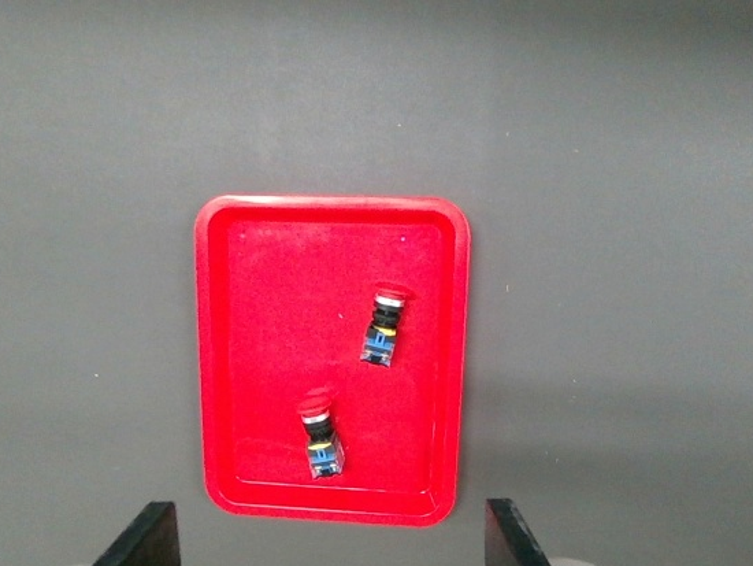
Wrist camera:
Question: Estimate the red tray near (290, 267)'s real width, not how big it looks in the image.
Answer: The real width of the red tray near (290, 267) is roughly 26.7 centimetres.

